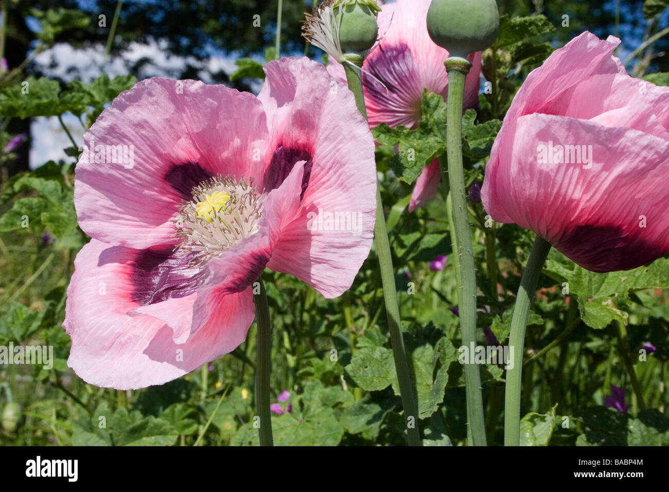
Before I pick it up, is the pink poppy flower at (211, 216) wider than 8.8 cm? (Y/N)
Y
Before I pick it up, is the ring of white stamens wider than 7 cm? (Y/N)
N
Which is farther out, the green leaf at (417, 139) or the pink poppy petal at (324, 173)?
The green leaf, by depth.
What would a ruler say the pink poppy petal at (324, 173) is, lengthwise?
Somewhere around 6.5 cm.
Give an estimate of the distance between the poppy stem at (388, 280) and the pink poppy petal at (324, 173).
Approximately 3.6 cm.
